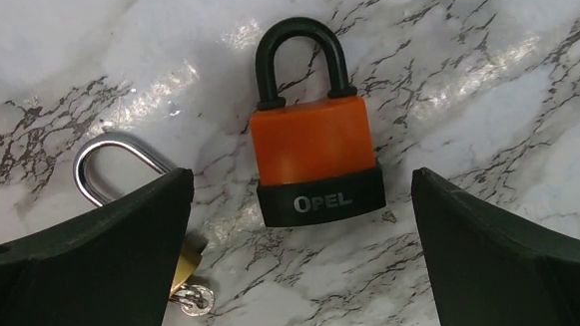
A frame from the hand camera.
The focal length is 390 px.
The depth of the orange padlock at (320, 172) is fourteen centimetres.
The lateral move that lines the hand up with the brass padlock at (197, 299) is five centimetres left.
